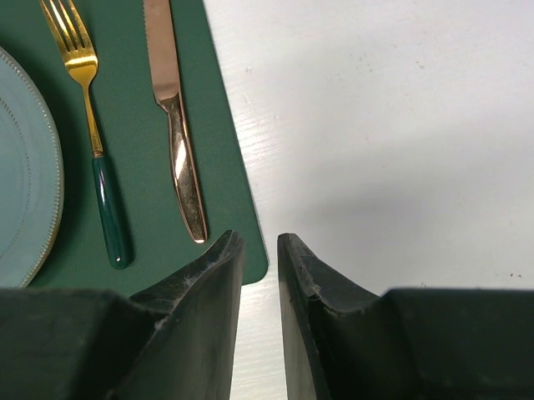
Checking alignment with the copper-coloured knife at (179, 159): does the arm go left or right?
It's left for the copper-coloured knife at (179, 159).
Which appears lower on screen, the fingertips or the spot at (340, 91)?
In the picture, the fingertips appear lower than the spot at (340, 91).
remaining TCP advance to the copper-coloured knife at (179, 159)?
8.4 cm from the fingertips.
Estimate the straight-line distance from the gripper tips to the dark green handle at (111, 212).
About 13.2 cm.
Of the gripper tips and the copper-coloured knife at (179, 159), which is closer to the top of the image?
The copper-coloured knife at (179, 159) is closer to the top edge than the gripper tips.
